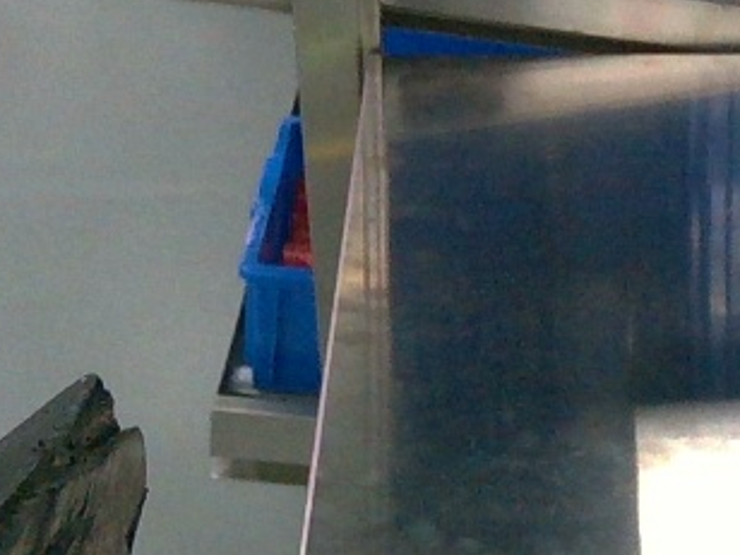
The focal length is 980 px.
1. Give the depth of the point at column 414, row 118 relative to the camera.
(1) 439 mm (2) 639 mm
2
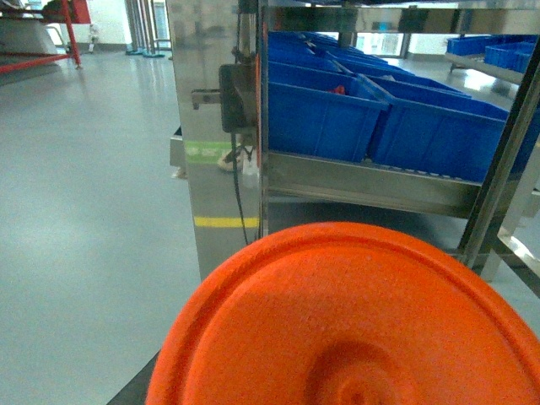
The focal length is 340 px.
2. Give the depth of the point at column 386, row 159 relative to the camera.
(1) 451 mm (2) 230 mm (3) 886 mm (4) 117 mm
3
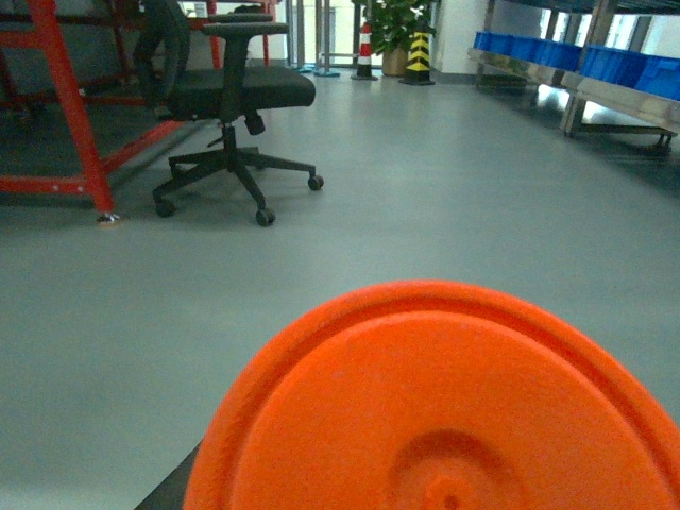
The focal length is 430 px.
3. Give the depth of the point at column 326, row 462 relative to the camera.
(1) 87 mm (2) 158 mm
1
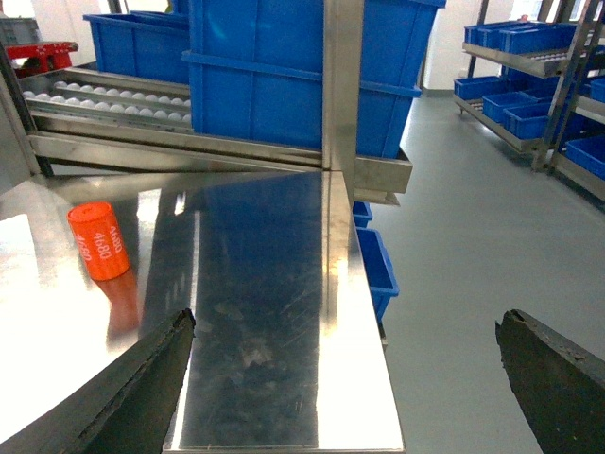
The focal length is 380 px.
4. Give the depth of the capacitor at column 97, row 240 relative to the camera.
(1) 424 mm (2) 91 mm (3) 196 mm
1
